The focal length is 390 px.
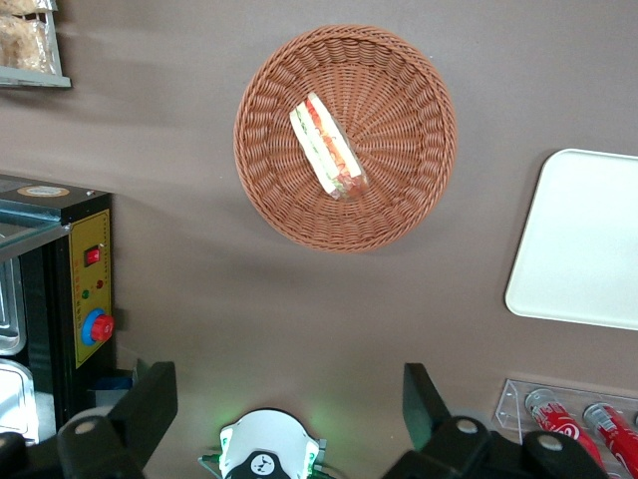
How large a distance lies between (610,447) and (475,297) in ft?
1.048

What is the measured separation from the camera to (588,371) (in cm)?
65.6

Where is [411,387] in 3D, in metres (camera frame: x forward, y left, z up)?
(0.133, -0.031, -0.049)

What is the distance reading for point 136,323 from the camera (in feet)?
2.219

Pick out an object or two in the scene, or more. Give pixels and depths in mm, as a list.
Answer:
- sandwich (327, 149): 468 mm

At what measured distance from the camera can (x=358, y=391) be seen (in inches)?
27.37

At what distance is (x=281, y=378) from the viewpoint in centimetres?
69.6

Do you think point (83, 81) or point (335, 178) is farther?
point (83, 81)

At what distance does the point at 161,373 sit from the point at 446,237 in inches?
20.77

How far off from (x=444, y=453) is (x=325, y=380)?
24.80 inches

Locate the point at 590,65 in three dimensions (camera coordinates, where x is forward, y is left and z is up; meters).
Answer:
(0.512, -0.358, 0.238)

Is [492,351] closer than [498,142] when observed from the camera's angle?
No

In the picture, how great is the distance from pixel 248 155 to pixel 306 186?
0.314 ft

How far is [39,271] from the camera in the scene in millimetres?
487

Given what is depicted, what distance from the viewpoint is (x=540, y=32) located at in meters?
0.503

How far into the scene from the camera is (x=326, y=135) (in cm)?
47.6

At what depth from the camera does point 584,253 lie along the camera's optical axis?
59.2 centimetres

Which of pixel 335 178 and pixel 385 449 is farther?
pixel 385 449
